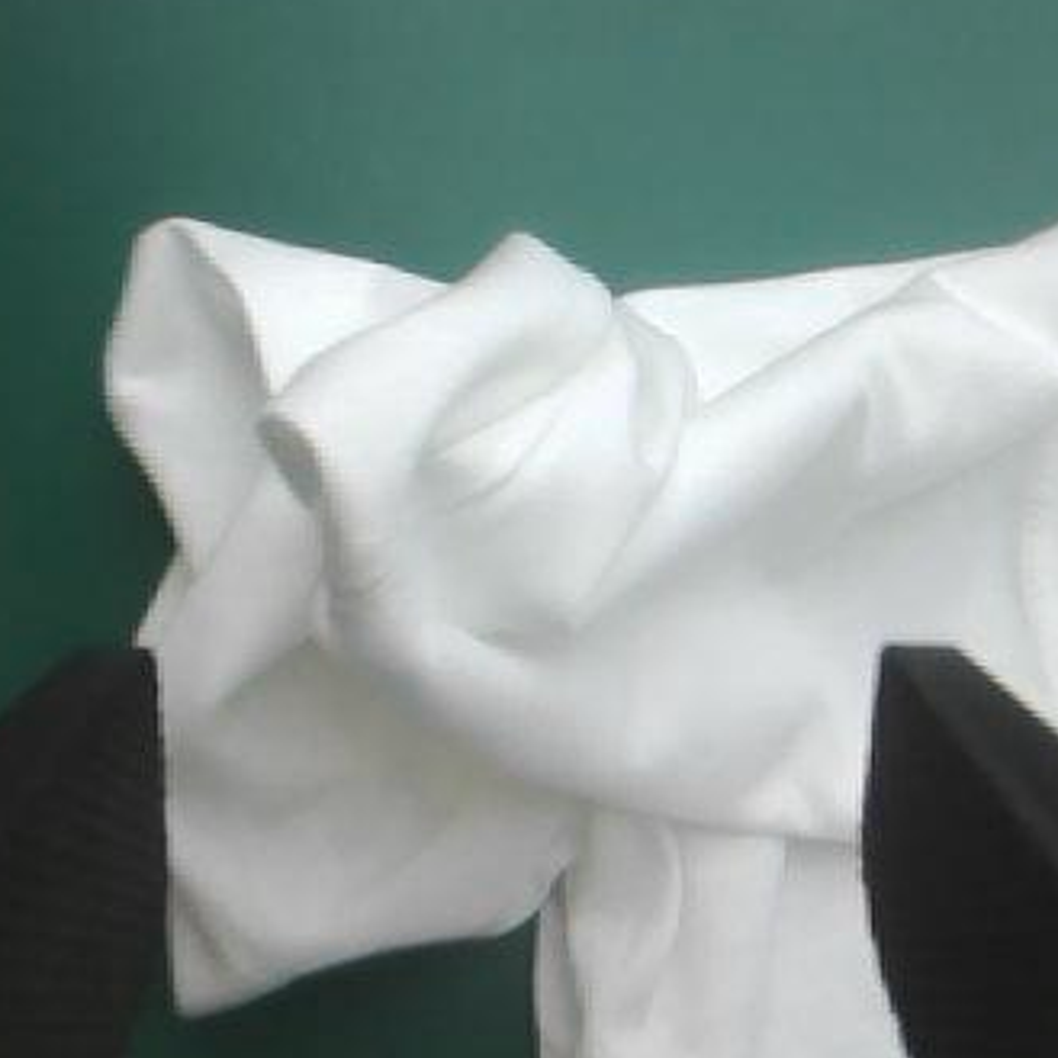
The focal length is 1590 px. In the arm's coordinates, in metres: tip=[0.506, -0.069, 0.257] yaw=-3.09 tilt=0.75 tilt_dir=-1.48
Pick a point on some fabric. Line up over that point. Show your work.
Fabric: at (548, 564)
Where the gripper would land: (570, 890)
Error right in the image ≈ 0.000 m
Error up in the image ≈ 0.042 m
Image right, in the arm's axes = (cos(yaw), sin(yaw)) = (cos(-3.09), sin(-3.09)) = (-0.999, -0.052)
Image up, in the arm's axes = (-sin(yaw), cos(yaw)) = (0.052, -0.999)
Move = error right · image right + error up · image up = 0.000 · (-0.999, -0.052) + 0.042 · (0.052, -0.999) = (0.002, -0.042) m
New position = tip + move = (0.506, -0.069) + (0.002, -0.042) = (0.508, -0.111) m
Length of the move = √(0.002² + (-0.042)²) = 0.042 m
Already lined up (within 0.02 m)? 0.042 ≥ 0.02, so no
